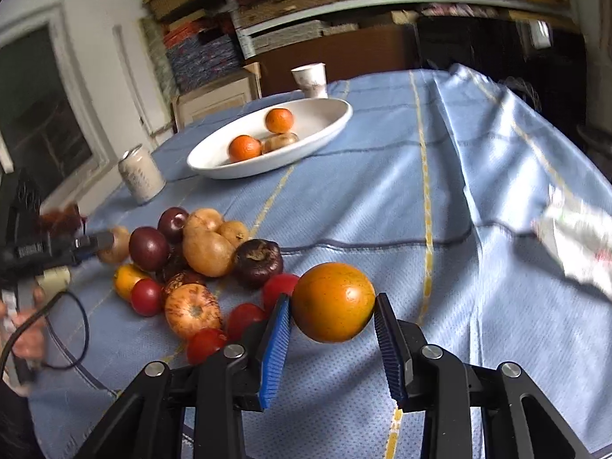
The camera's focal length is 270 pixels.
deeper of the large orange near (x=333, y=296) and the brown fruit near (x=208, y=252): brown fruit
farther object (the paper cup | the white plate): paper cup
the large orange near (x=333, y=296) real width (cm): 3.6
